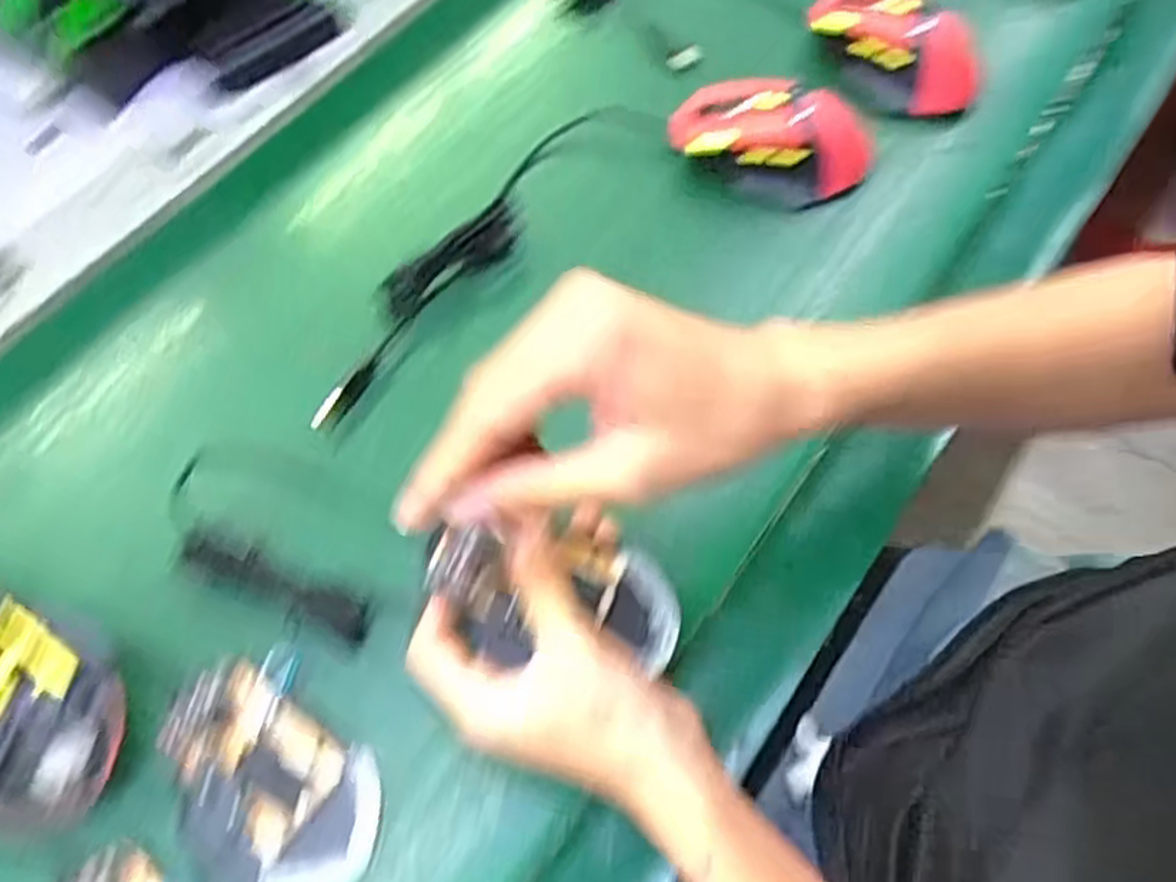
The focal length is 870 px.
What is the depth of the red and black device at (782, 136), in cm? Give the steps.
Opposite edges: (675, 109), (871, 171)
Real size: about 12.7 cm
Apparent size = sqrt((871 - 675)^2 + (171 - 109)^2) = 206 px
Distance = focal length * real size / apparent size = 870 * 12.7 / 206 = 53.6 cm
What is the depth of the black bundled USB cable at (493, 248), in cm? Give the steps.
Opposite edges: (308, 425), (647, 115)
Real size: about 26.5 cm
Apparent size = sqrt((647 - 308)^2 + (425 - 115)^2) = 459 px
Distance = focal length * real size / apparent size = 870 * 26.5 / 459 = 50.2 cm
